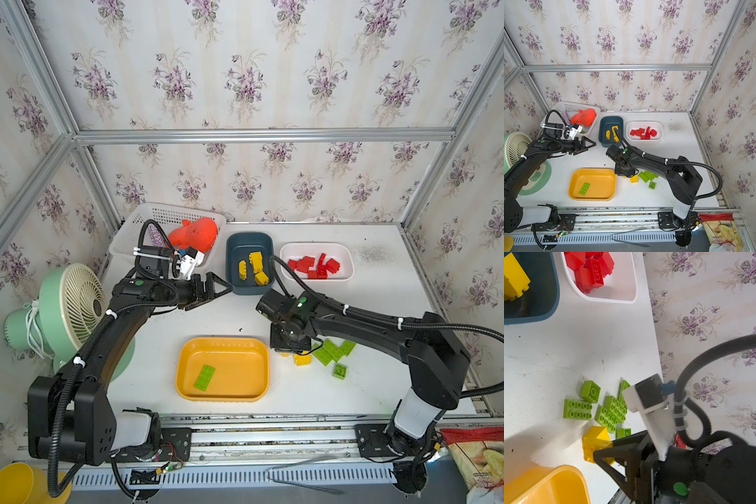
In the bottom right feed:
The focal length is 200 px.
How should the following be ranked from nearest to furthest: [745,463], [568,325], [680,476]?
1. [745,463]
2. [680,476]
3. [568,325]

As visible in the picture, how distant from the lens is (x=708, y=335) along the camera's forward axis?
0.770 meters

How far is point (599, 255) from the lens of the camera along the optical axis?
1.408 ft

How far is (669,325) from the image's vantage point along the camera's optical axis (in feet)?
2.671

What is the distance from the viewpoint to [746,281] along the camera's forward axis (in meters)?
0.692

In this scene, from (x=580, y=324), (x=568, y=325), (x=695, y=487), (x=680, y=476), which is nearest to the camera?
(x=695, y=487)

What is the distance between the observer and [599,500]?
0.404 m

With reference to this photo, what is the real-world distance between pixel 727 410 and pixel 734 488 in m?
0.677

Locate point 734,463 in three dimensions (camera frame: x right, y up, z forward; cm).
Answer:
(8.2, -6.6, 18.4)

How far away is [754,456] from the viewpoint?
0.182m

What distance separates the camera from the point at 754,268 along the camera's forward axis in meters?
0.677

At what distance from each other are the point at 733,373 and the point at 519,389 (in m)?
0.708

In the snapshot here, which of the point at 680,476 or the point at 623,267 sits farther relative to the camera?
the point at 623,267

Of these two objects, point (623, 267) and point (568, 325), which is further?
point (623, 267)

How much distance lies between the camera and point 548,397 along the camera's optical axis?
0.309 metres

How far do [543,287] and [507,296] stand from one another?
50 mm

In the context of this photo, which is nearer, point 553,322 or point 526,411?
point 526,411

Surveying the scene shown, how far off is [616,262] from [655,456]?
0.416m

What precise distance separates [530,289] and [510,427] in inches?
7.35

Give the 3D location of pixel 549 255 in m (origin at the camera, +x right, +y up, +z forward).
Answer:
(-0.108, 0.152, 0.255)

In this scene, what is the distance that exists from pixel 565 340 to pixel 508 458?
7.89 inches

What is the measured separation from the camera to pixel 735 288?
0.708m

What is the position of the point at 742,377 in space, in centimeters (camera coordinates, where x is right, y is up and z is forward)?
(36.1, 0.2, 76.1)
